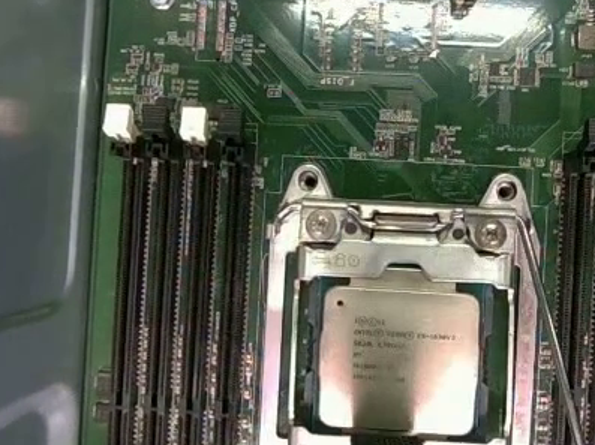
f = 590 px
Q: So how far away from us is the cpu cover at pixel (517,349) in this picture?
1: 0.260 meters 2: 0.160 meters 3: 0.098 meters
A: 2
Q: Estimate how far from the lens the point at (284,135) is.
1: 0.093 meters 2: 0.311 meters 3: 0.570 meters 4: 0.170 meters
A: 4
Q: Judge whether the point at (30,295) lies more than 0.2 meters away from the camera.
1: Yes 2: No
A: 2
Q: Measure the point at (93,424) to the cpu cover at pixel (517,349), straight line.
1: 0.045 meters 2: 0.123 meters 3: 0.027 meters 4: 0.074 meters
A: 2
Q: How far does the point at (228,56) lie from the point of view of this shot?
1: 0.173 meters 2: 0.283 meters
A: 1
